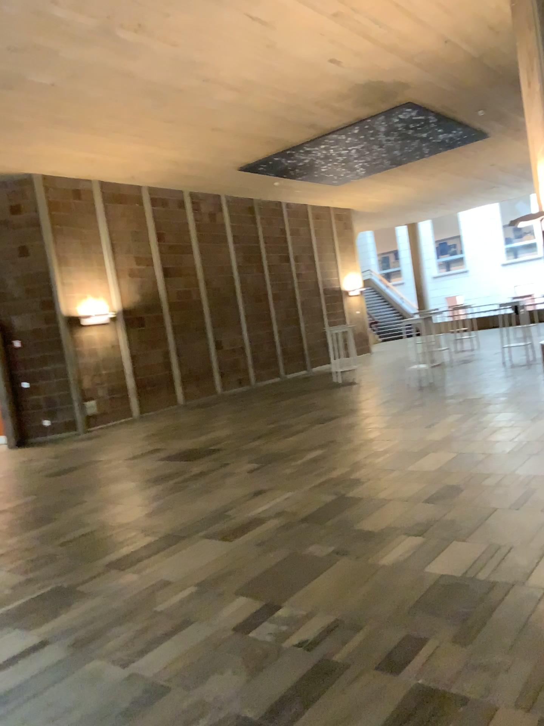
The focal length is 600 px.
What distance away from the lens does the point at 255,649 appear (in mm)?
2736

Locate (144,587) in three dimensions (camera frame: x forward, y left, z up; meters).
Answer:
(3.63, 0.78, -1.37)

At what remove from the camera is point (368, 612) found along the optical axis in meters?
2.91

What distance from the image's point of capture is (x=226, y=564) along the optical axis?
12.4 ft

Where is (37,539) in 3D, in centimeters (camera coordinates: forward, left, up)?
(484, 190, -143)

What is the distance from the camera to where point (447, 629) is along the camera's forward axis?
8.71ft

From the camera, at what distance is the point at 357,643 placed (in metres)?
2.64

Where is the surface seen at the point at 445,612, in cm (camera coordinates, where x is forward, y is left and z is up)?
(280, -80, -117)

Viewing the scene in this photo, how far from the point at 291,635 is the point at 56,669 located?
44.0 inches

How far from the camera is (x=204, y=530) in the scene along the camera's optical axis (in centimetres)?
447

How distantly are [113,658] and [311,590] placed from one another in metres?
1.06

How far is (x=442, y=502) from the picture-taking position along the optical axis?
4297 millimetres

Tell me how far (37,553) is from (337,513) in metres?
2.28

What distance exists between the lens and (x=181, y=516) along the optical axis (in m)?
4.85

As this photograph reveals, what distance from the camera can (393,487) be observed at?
478 cm
